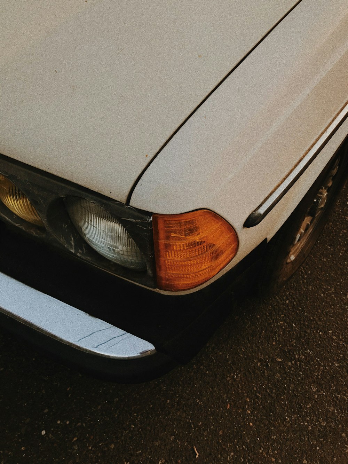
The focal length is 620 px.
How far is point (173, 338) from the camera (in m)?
1.224
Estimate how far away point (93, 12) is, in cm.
120.5
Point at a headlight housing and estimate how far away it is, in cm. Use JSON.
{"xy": [104, 234], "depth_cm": 116.9}
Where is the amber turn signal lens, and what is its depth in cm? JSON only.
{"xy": [191, 248], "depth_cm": 111.6}
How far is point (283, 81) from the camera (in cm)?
115.6
